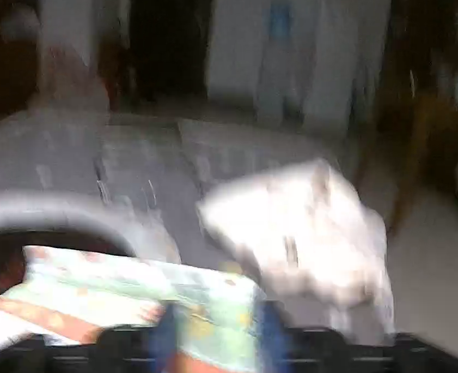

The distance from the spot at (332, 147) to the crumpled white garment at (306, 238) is 3.51 m.
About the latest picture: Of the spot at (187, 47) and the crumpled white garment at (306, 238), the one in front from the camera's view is the crumpled white garment at (306, 238).
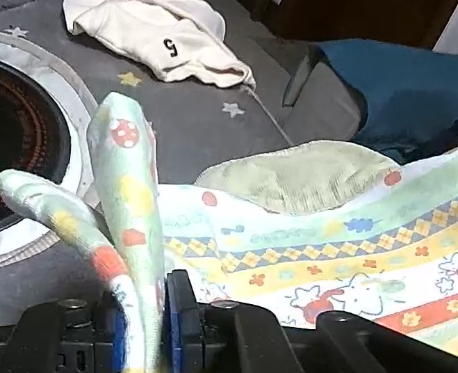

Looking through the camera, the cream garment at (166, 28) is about 0.53 m away.
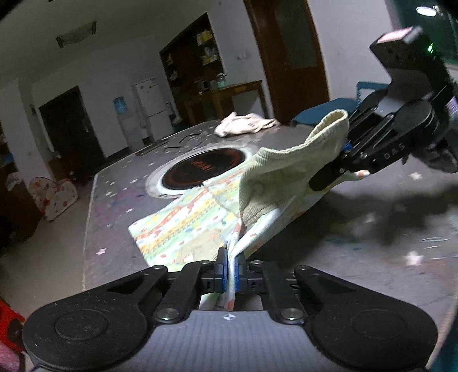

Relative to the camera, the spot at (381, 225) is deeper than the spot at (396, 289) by 0.08 m.
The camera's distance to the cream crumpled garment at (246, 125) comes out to 0.71 m.
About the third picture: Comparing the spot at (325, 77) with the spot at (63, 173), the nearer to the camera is the spot at (325, 77).
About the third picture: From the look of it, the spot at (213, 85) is 2.68 m from the camera.
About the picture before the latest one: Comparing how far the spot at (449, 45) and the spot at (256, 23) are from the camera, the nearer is the spot at (449, 45).
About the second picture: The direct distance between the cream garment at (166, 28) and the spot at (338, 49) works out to 0.78 m.
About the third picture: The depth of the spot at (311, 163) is 0.16 m.
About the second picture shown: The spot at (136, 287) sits 0.13 m from the camera.
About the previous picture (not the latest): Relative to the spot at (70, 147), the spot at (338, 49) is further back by 0.82 m.
